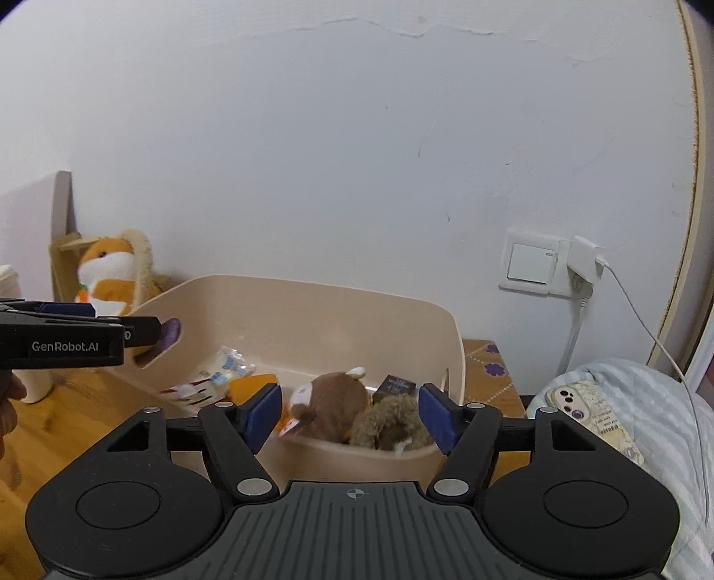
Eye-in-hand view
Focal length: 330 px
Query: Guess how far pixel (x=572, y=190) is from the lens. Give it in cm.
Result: Depth: 37.8 centimeters.
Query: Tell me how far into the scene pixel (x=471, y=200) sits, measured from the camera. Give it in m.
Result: Pixel (x=471, y=200) sits about 0.407 meters away.
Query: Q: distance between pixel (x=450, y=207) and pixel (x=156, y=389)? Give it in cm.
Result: My estimate is 41.4 centimeters.
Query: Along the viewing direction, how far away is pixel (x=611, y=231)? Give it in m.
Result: Pixel (x=611, y=231) sits about 0.392 meters away.
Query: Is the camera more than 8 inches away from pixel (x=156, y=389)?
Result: yes
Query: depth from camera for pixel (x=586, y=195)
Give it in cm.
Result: About 37.7 centimeters.
